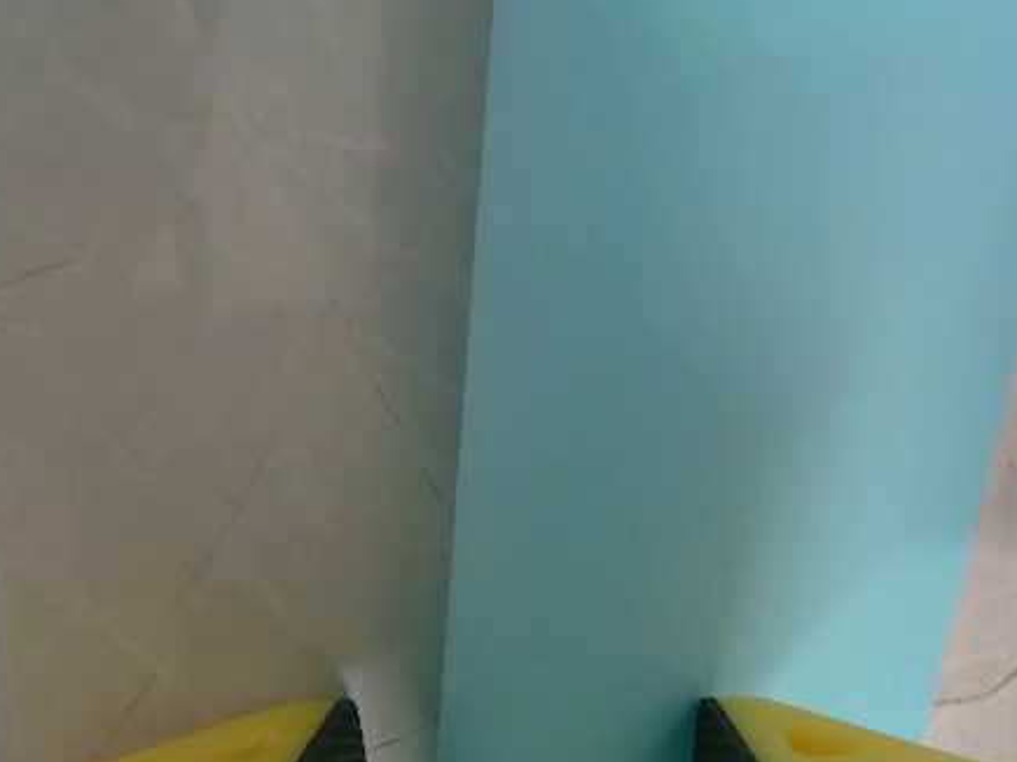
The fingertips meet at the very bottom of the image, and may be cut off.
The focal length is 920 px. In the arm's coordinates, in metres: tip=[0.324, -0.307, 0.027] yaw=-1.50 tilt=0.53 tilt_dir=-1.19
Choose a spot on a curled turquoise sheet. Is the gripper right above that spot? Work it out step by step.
Curled turquoise sheet: pixel (793, 54)
Where the gripper would land: (497, 711)
Error right in the picture ≈ 0.034 m
Error up in the picture ≈ 0.066 m
Picture right, in the arm's axes = (cos(yaw), sin(yaw)) = (cos(-1.50), sin(-1.50)) = (0.071, -0.997)
Picture up, in the arm's axes = (-sin(yaw), cos(yaw)) = (0.997, 0.071)
Move = error right × picture right + error up × picture up = 0.034 × (0.071, -0.997) + 0.066 × (0.997, 0.071) = (0.068, -0.029) m
Goal = tip + move = (0.324, -0.307) + (0.068, -0.029) = (0.392, -0.336) m
Length of the move = √(0.068² + (-0.029)²) = 0.074 m
Lined up (within 0.02 m)? 0.074 ≥ 0.02, so no
